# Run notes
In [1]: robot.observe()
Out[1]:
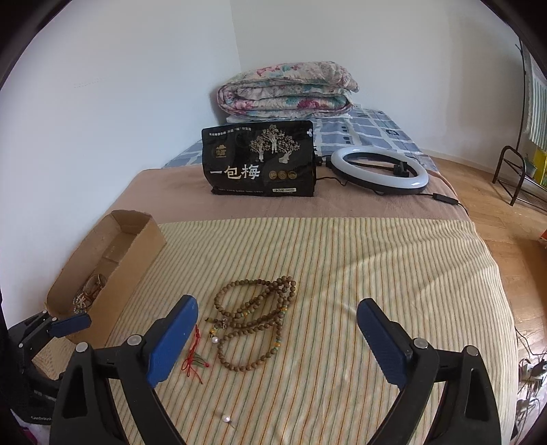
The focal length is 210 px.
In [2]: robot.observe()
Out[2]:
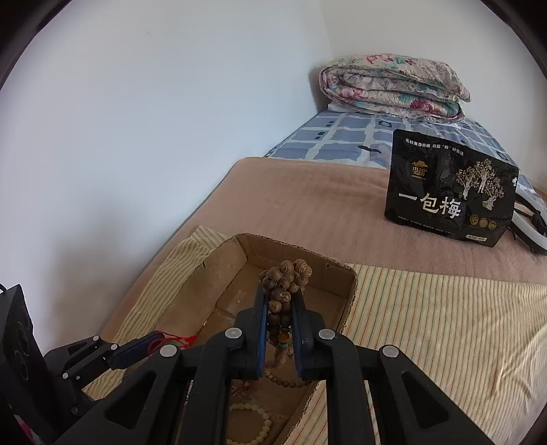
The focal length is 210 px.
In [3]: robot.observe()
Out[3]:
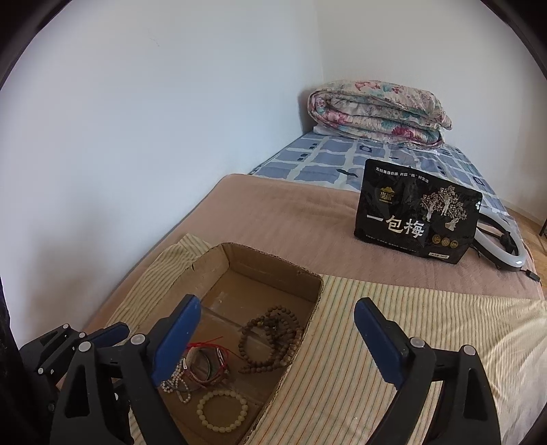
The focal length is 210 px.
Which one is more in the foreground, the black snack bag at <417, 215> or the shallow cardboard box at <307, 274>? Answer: The shallow cardboard box.
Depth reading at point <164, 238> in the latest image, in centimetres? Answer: 44.3 cm.
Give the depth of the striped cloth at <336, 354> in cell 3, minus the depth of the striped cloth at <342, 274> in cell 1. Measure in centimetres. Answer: -3.6 cm.
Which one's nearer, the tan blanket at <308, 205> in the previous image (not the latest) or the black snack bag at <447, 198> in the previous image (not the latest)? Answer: The black snack bag.
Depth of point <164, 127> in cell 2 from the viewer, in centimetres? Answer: 33.4 cm.
